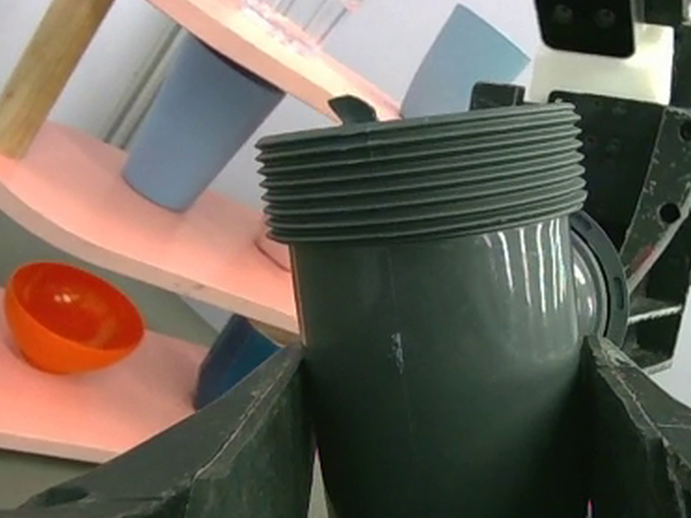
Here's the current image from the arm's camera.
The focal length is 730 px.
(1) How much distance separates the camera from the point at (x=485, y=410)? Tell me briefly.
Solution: The point at (x=485, y=410) is at a depth of 11.0 centimeters.
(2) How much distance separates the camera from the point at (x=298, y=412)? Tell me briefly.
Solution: The point at (x=298, y=412) is at a depth of 12.5 centimeters.
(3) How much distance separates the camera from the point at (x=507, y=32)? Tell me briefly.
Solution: The point at (x=507, y=32) is at a depth of 81.2 centimeters.
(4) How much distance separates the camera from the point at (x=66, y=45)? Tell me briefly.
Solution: The point at (x=66, y=45) is at a depth of 49.8 centimeters.
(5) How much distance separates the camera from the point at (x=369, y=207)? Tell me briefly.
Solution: The point at (x=369, y=207) is at a depth of 10.7 centimeters.
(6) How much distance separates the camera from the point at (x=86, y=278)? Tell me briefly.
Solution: The point at (x=86, y=278) is at a depth of 67.5 centimeters.
